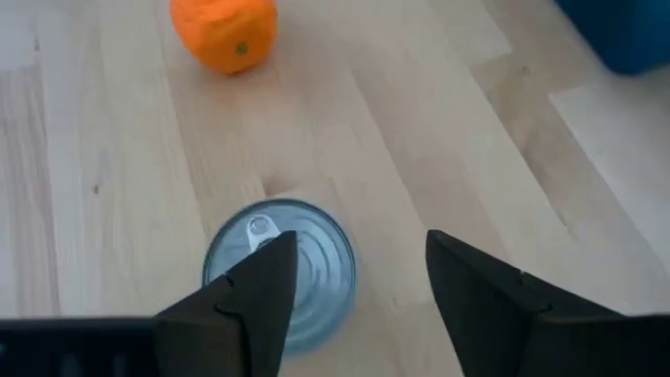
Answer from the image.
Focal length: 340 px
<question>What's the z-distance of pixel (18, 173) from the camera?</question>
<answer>0.24 m</answer>
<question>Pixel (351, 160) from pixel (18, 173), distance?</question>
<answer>0.24 m</answer>
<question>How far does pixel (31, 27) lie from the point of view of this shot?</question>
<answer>0.29 m</answer>
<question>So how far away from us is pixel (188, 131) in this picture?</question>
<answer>0.26 m</answer>
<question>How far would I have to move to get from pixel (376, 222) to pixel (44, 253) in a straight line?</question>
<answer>0.22 m</answer>
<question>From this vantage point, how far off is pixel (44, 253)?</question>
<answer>0.22 m</answer>
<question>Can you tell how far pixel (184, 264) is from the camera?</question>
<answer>0.22 m</answer>
